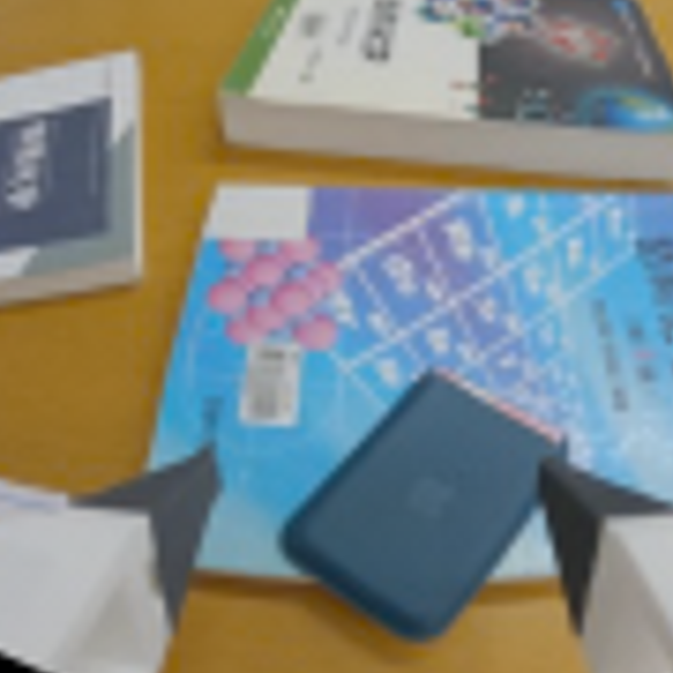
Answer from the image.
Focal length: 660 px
> Judging from the image, how far is the spot at pixel (x=257, y=534) from the spot at pixel (x=400, y=362), in centimetres?
8.5 centimeters
> Judging from the image, how far is the spot at pixel (x=317, y=11) from the spot at pixel (x=497, y=183), in centimetres?
16.8 centimeters
> Judging from the image, how far is the spot at pixel (x=33, y=332) from the spot at pixel (x=489, y=56), in centimetres?
28.5 centimeters
> Estimate the distance between the camera and the spot at pixel (x=33, y=332). (in centimetres)
27.7 centimeters
> Depth of the spot at pixel (x=317, y=11) from the viewer, in centimetres?
37.6 centimeters
